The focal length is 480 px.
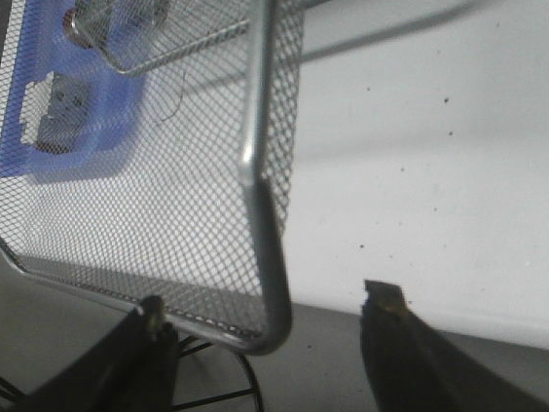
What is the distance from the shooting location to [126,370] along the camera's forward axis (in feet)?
0.275

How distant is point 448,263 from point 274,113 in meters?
0.127

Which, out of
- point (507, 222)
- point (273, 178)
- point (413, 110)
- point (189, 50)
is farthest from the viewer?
point (189, 50)

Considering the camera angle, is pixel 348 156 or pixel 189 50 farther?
pixel 189 50

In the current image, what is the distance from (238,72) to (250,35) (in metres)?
0.220

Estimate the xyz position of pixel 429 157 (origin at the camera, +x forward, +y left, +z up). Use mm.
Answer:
(209, -67, 21)

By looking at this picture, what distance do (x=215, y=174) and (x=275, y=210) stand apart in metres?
0.211

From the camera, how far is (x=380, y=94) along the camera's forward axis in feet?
0.759

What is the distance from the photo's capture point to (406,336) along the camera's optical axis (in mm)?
89

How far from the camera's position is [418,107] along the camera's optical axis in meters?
0.217

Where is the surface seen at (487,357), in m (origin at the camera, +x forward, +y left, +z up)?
(0.198, -0.085, -0.061)

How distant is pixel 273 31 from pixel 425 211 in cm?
13.2

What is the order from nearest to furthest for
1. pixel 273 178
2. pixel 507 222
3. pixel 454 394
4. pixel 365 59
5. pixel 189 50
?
pixel 454 394, pixel 273 178, pixel 507 222, pixel 365 59, pixel 189 50

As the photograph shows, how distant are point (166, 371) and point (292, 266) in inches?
5.71

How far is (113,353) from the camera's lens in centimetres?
8.5

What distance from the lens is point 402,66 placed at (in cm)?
22.6

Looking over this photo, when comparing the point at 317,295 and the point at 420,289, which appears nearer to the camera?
the point at 420,289

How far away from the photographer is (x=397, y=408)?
94mm

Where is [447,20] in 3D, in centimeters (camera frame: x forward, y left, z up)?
(21.4, -7.6, 8.1)

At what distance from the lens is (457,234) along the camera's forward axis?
0.642ft

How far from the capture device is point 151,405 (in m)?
0.098

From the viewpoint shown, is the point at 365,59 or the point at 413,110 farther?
the point at 365,59
